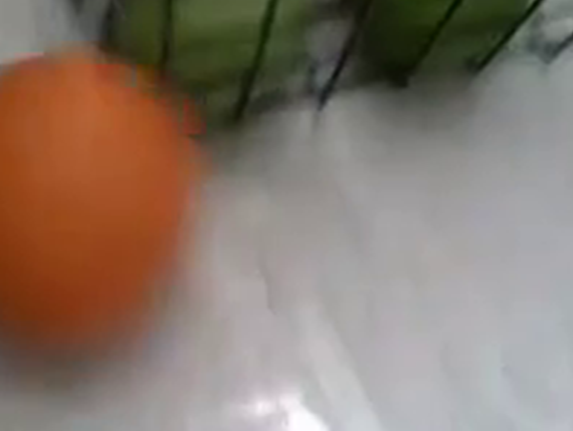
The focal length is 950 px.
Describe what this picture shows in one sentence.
A blurry close-up shows a rounded orange object on a shiny whitish surface, with green things behind thin dark bars at the top.
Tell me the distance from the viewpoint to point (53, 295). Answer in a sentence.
Its depth is about 21.5cm.
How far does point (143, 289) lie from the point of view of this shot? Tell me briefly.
Somewhere near 22.8cm.
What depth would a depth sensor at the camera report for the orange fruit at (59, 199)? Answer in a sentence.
The depth is 21.1cm.
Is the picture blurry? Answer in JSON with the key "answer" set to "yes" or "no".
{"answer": "yes"}
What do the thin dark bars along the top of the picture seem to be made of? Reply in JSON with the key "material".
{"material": "metal"}
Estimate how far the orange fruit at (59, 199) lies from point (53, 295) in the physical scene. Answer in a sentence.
The distance is about 2.2cm.
